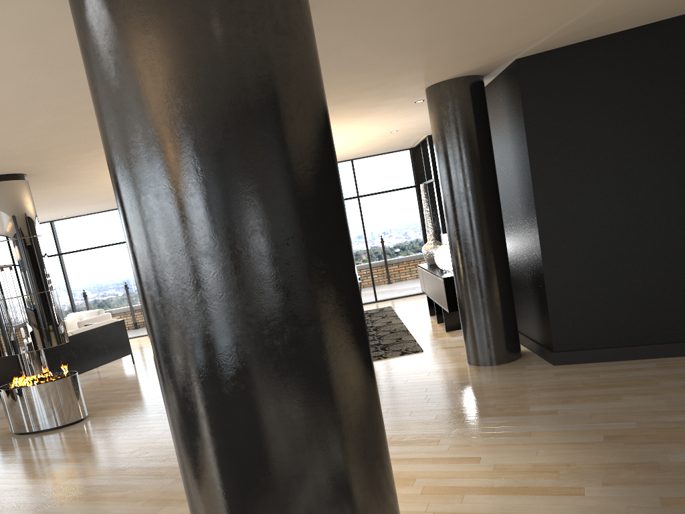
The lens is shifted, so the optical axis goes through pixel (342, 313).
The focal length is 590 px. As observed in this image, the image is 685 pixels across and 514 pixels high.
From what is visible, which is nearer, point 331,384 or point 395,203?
point 331,384

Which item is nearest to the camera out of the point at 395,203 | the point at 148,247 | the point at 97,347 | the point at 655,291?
the point at 148,247

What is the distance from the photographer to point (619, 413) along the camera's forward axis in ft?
13.5

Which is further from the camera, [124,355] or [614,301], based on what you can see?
[124,355]

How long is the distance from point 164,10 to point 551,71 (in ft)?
13.0

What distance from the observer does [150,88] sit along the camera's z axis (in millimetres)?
1987

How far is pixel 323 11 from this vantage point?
3.09m

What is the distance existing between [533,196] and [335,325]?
358 cm

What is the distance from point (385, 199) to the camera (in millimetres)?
11133

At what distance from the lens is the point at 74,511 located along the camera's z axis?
4.16 m

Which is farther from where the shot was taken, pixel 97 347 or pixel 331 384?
pixel 97 347

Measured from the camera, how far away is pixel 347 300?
2351mm

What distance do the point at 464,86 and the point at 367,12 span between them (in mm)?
2418

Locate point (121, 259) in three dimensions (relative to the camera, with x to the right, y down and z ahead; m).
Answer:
(-4.67, -1.15, 12.47)

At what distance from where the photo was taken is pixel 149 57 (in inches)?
77.6

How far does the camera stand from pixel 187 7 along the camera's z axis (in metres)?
1.97

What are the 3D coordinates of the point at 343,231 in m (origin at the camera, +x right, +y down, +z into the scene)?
(0.00, -0.33, 2.37)

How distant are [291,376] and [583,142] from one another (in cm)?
397

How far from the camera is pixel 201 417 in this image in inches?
85.8

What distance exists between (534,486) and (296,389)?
1.82m

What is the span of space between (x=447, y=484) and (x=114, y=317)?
10.7 m

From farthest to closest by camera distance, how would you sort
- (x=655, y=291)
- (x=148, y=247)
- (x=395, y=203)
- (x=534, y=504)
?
(x=395, y=203), (x=655, y=291), (x=534, y=504), (x=148, y=247)

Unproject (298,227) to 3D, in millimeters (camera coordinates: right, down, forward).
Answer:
(-162, -319, 2180)
